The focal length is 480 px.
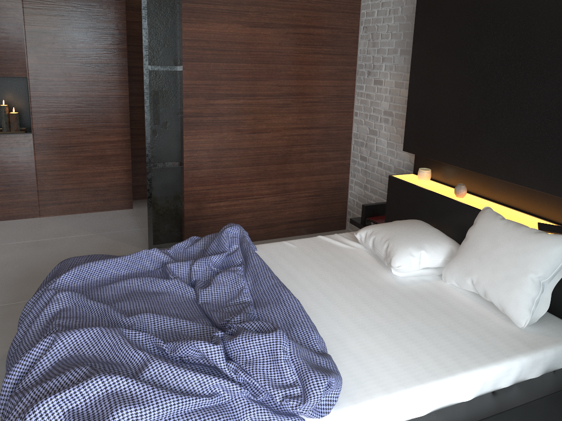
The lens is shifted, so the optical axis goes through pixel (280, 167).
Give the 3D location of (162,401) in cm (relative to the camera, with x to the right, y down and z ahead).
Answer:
(-33, 66, 136)

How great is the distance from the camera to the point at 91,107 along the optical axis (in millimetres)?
4525

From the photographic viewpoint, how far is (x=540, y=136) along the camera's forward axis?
2415 mm

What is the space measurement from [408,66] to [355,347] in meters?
2.30

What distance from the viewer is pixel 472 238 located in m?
2.43

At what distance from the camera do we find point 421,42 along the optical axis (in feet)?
10.4

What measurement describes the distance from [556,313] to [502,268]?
0.37 meters

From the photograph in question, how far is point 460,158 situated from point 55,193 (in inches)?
142

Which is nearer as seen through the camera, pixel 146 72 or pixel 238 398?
pixel 238 398

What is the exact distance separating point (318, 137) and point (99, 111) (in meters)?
2.08

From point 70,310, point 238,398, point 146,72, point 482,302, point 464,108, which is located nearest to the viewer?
point 238,398

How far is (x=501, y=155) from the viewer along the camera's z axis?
264cm

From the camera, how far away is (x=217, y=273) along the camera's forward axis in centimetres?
228

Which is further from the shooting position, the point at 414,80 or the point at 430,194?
the point at 414,80

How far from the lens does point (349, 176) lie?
14.4 ft

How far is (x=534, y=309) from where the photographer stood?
211 cm

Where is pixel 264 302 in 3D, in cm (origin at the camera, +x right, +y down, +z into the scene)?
(-7, 56, 201)

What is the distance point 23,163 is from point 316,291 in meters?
3.28

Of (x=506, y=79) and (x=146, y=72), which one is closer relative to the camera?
(x=506, y=79)

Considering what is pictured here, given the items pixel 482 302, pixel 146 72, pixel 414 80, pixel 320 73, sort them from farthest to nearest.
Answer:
1. pixel 320 73
2. pixel 146 72
3. pixel 414 80
4. pixel 482 302

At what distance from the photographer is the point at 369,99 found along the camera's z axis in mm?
4051

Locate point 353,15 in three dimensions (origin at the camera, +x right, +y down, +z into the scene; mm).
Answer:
(609, -1273, 4063)

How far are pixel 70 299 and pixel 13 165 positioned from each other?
2.91 m
